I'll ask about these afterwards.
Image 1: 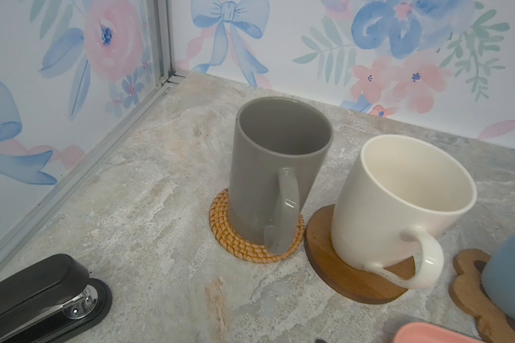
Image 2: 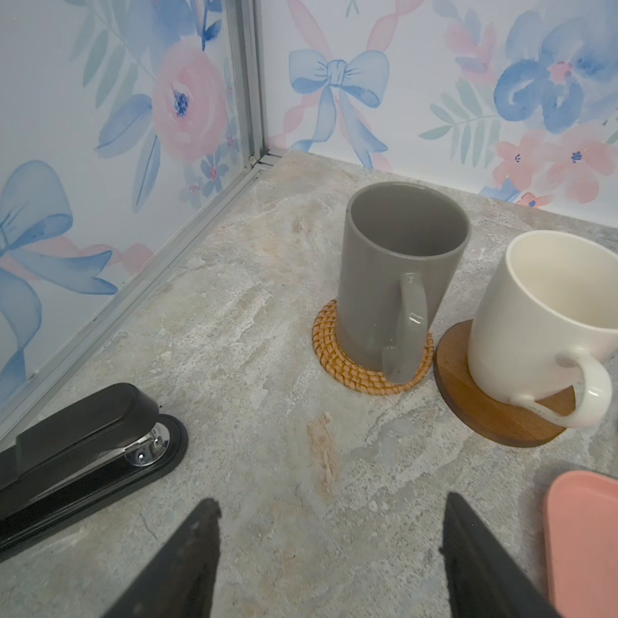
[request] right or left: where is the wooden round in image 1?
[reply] right
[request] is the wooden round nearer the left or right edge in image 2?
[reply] right
